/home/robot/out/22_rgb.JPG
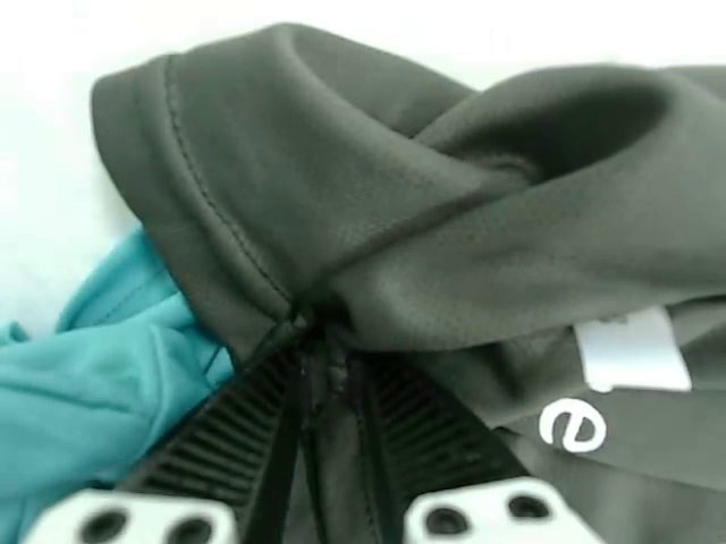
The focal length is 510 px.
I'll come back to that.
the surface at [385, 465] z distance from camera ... 9 cm
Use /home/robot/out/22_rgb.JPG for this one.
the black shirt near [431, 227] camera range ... 11 cm
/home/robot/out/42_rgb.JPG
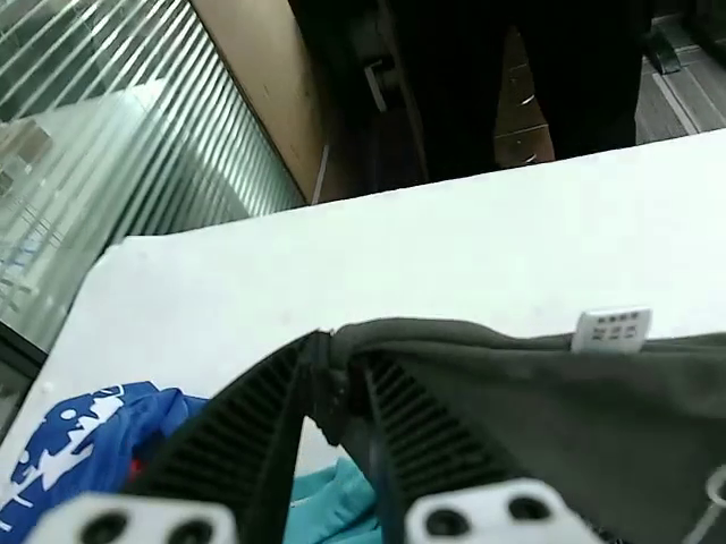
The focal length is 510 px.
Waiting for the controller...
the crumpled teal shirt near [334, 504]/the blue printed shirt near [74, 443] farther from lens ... the blue printed shirt
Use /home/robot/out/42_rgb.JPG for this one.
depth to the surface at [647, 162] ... 51 cm
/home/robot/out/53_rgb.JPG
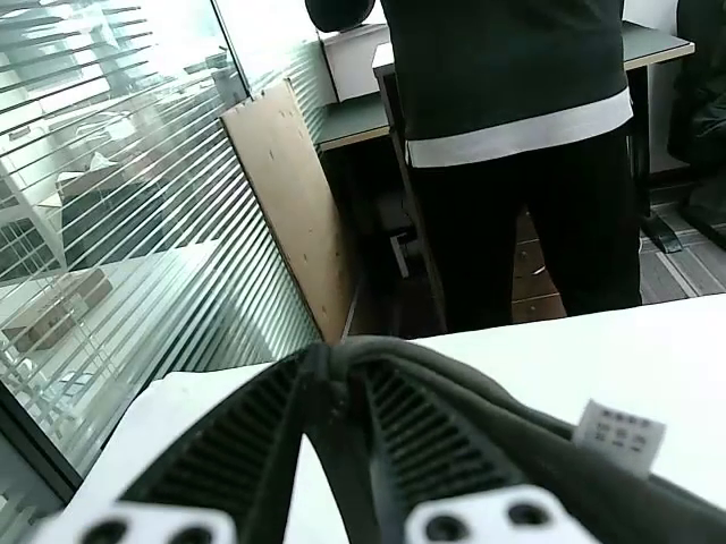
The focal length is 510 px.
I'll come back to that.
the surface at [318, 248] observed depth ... 161 cm
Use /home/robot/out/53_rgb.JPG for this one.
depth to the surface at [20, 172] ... 73 cm
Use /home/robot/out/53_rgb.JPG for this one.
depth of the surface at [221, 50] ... 137 cm
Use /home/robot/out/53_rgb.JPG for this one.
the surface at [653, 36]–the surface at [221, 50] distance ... 129 cm
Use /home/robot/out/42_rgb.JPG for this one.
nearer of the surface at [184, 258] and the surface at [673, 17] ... the surface at [184, 258]
